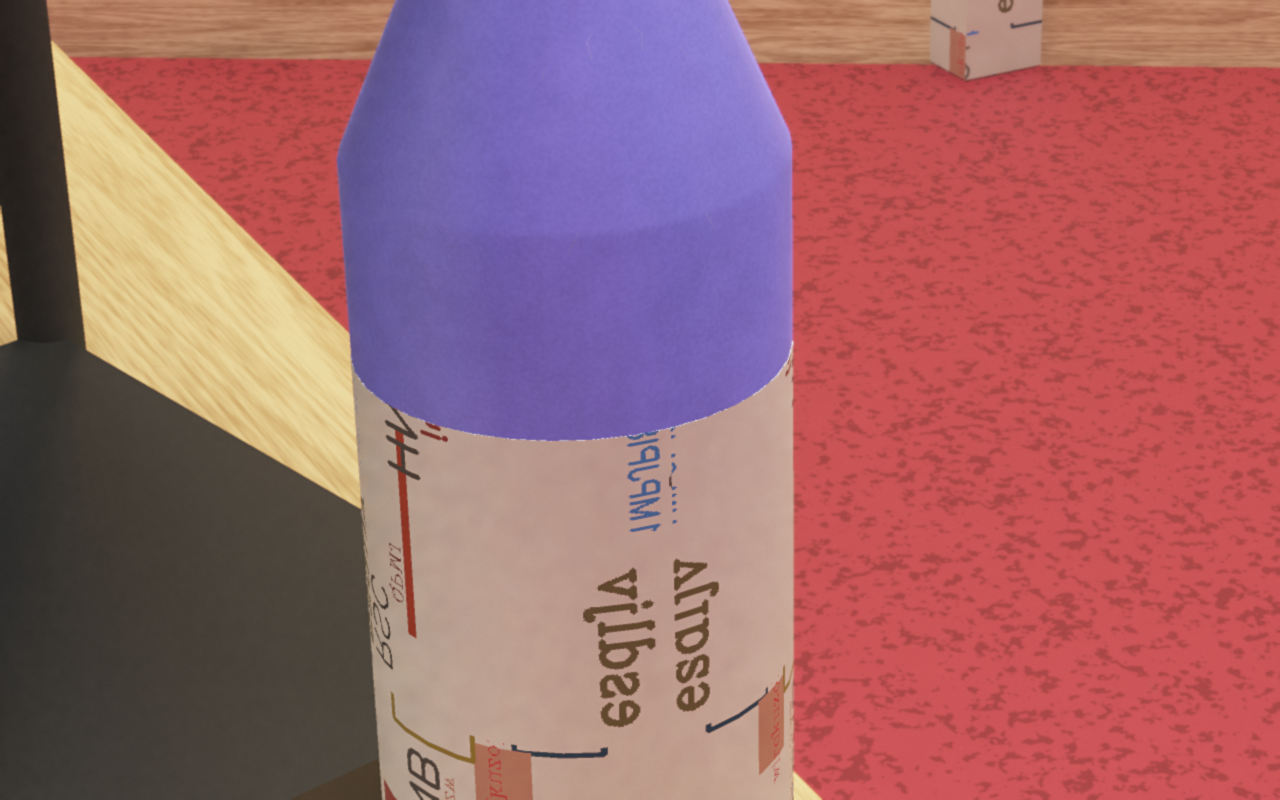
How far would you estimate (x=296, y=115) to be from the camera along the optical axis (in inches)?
115.69

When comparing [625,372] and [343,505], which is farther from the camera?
[343,505]

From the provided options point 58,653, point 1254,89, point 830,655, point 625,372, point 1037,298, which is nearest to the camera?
point 625,372

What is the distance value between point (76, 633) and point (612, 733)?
0.236 m

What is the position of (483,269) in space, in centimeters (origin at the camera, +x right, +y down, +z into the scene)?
(-2.5, -2.1, 47.9)

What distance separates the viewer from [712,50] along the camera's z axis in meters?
0.486

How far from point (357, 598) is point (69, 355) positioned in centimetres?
16.8

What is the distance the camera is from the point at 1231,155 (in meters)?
2.789

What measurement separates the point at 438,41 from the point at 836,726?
1.485 meters

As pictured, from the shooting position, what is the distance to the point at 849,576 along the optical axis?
210.5cm

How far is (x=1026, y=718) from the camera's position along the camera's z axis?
1.936 metres

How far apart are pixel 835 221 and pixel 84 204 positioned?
1.728 m

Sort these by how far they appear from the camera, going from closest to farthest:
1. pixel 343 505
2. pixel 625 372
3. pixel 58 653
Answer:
pixel 625 372, pixel 58 653, pixel 343 505

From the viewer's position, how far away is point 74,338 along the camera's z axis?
864 mm

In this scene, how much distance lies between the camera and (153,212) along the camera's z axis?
97.4 centimetres

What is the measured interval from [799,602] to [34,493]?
1.328m

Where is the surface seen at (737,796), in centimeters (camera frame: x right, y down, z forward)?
(1.7, 7.0, 53.4)

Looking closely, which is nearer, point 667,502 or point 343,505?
point 667,502

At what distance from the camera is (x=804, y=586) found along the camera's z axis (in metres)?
2.094

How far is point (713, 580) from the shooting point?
0.511 meters

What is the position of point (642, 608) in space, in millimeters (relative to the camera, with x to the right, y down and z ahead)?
(0, 35, 506)

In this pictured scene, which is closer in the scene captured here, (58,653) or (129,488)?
(58,653)
